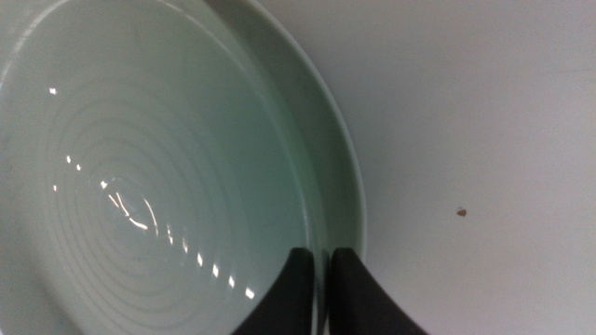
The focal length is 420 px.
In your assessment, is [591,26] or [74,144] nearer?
[591,26]

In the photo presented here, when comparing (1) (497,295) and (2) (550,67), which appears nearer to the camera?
(2) (550,67)

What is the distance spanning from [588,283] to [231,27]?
156 mm

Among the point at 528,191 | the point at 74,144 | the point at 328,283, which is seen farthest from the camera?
the point at 74,144

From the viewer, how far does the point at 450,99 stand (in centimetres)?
13.9

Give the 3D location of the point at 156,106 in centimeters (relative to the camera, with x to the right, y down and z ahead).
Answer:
(-4.8, -2.3, 15.1)

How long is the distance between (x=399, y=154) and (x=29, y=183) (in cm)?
15.1

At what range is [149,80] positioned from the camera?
14.9 centimetres

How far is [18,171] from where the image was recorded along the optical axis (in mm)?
178

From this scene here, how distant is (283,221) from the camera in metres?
0.150

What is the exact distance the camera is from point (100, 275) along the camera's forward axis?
0.177 meters

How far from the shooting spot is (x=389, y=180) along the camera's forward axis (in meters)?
0.151

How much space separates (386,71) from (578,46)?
5.7 cm

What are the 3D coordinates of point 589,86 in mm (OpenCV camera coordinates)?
(90, -25, 127)

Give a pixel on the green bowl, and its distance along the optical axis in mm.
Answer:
[168,167], 156 mm

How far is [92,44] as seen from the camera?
152 mm

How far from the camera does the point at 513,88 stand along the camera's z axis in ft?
0.436

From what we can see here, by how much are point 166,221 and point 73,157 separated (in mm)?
46
